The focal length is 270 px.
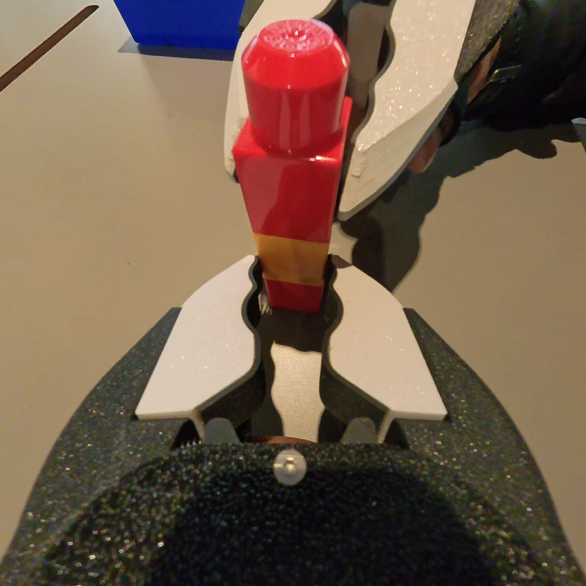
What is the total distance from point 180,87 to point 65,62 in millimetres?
158

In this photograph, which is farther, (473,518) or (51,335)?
(51,335)

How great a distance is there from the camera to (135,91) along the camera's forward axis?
282 mm

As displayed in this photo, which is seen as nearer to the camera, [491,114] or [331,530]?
[331,530]

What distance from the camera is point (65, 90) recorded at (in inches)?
11.19

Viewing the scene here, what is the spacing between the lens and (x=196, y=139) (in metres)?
0.249

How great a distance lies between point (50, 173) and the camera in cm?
23.2

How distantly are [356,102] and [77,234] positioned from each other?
0.703 ft

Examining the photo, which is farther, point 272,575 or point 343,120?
point 343,120

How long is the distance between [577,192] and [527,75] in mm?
99

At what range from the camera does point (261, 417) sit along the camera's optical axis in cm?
15.0

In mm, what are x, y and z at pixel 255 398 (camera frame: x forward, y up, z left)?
(75, -28, 10)

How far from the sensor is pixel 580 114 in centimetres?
23.5

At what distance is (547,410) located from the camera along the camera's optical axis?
14.9 centimetres

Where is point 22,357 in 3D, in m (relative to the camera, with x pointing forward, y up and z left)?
(0.165, -0.038, 0.164)

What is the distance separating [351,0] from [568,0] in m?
0.180

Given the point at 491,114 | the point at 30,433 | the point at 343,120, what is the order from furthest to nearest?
1. the point at 491,114
2. the point at 30,433
3. the point at 343,120

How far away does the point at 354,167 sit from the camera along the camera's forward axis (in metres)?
0.087

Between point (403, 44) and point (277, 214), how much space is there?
7.2 centimetres

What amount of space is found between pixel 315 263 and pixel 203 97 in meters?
0.268

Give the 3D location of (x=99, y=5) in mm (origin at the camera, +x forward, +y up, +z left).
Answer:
(374, 414, 277)

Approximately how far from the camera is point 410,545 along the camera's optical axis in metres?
0.043

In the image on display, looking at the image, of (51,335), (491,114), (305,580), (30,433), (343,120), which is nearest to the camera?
(305,580)
